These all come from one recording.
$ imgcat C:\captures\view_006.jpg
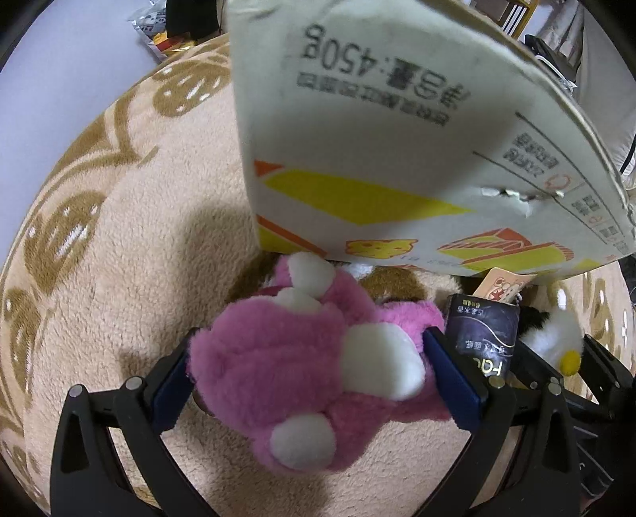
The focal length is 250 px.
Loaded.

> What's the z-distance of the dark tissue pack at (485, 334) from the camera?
The photo places the dark tissue pack at (485, 334) at a depth of 97 millimeters.
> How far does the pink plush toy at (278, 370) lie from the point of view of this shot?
The distance from the camera to the pink plush toy at (278, 370) comes out to 65 millimeters.
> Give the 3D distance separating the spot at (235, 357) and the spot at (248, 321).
The estimated distance from the spot at (248, 321) to the spot at (235, 357) is 12 millimeters.
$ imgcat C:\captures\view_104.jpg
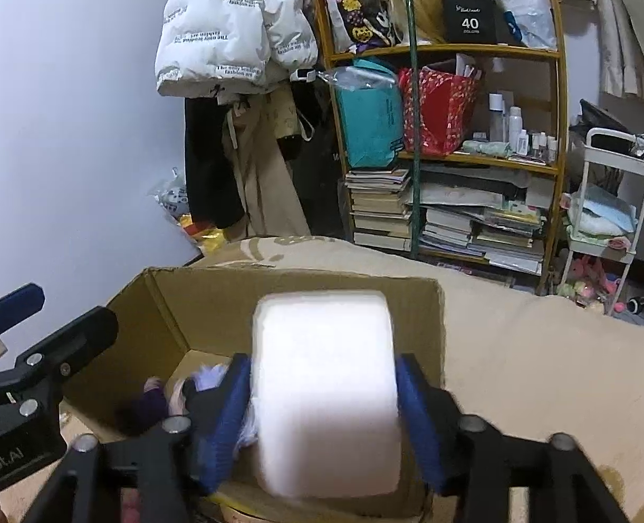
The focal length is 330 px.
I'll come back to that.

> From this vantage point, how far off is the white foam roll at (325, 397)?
The distance from the camera to the white foam roll at (325, 397) is 89 millimeters.
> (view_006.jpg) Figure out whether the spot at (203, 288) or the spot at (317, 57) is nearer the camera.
Between the spot at (317, 57) and the spot at (203, 288), the one more in the foreground is the spot at (317, 57).
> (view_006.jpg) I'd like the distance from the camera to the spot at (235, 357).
From where the picture was taken, the spot at (235, 357) is about 66 millimeters away.
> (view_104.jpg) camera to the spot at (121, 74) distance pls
As far as I can tell, the spot at (121, 74) is 862 millimeters from the camera.
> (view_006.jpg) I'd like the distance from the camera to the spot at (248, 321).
Measured from the camera, the spot at (248, 321) is 71 millimeters away.
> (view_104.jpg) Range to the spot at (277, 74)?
The distance from the camera to the spot at (277, 74) is 847 millimeters.
